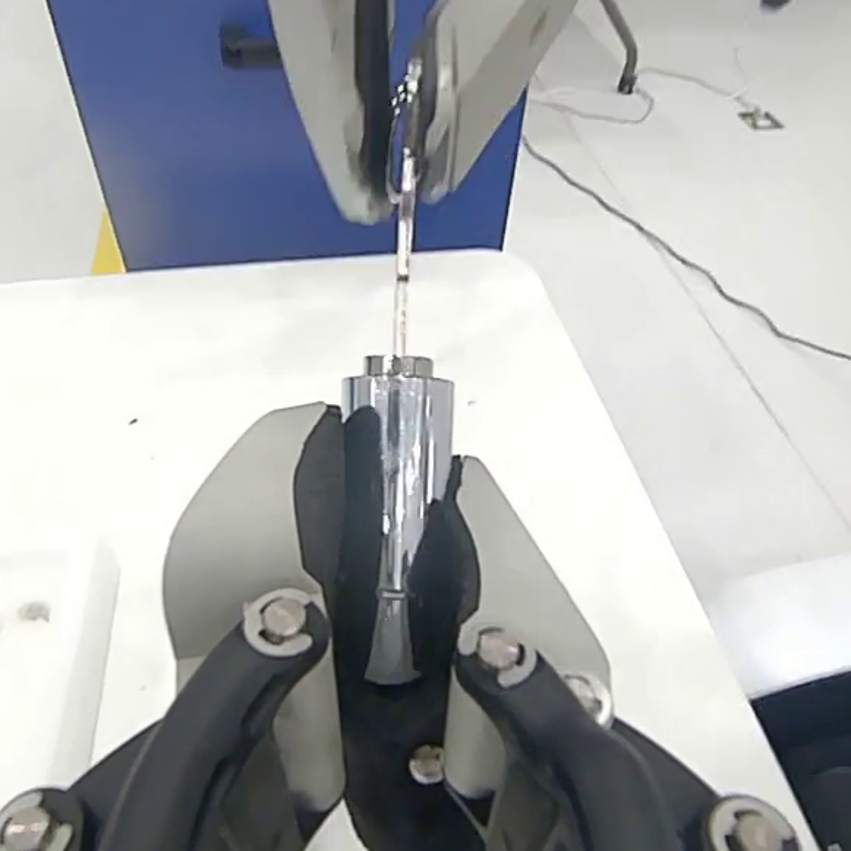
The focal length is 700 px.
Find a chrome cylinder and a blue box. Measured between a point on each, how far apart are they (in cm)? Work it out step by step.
Chrome cylinder: pixel (412, 403), depth ≈ 11.5 cm
Blue box: pixel (197, 145), depth ≈ 63.1 cm
Offset across the image ≈ 33.9 cm
Depth offset = 63.1 - 11.5 = 51.6 cm
Total distance = √(offset across the image² + depth offset²) = √(33.9² + 51.6²) = 61.7 cm
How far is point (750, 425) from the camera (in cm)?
139.5
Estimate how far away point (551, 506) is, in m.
0.482
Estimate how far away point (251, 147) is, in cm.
63.9
